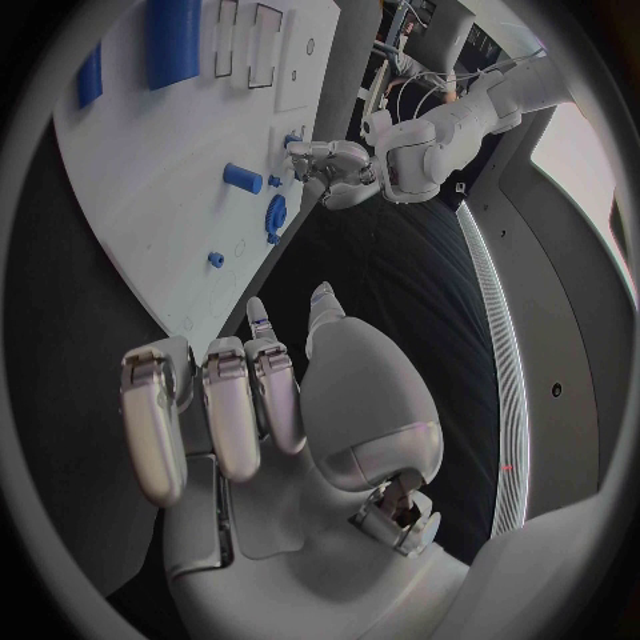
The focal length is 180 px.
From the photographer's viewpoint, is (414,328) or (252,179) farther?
(414,328)

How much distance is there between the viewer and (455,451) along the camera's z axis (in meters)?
0.68

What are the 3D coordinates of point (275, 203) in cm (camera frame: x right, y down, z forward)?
(-6.9, -16.2, 27.7)

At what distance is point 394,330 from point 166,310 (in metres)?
0.89

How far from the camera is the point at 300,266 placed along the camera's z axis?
0.85m

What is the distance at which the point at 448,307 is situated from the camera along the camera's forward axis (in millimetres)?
1043

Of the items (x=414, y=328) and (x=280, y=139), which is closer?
(x=280, y=139)

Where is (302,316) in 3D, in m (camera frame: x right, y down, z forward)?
(-0.056, -0.015, 0.743)

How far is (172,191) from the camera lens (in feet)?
0.31

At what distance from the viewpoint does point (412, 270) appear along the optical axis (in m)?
1.08

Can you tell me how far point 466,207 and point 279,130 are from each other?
11.015ft

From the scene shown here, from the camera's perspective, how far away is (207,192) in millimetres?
128

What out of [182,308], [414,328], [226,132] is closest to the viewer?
[226,132]

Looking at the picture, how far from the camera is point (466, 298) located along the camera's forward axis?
1.18 m

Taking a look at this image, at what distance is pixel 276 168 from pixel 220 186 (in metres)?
0.14

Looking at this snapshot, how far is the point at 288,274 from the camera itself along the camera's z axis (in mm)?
810

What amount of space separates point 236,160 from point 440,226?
2.24 metres

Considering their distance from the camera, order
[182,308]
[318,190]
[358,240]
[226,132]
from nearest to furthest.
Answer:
[226,132] → [182,308] → [318,190] → [358,240]

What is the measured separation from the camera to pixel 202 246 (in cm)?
15.1

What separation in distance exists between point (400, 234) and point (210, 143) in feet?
4.64

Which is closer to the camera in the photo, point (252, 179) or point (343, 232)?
point (252, 179)

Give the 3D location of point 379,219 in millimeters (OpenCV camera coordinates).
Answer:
(485, -621, 1227)

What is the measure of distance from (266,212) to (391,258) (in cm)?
98.6
